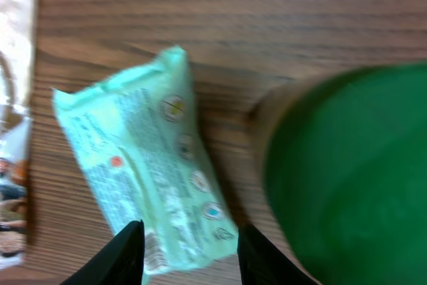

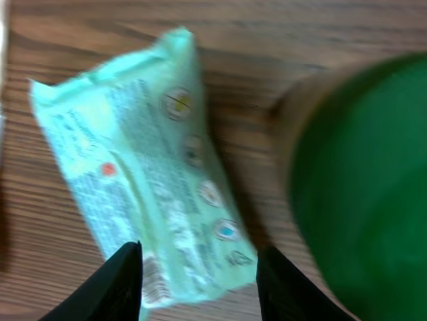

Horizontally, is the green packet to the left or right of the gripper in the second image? left
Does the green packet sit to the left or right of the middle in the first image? left
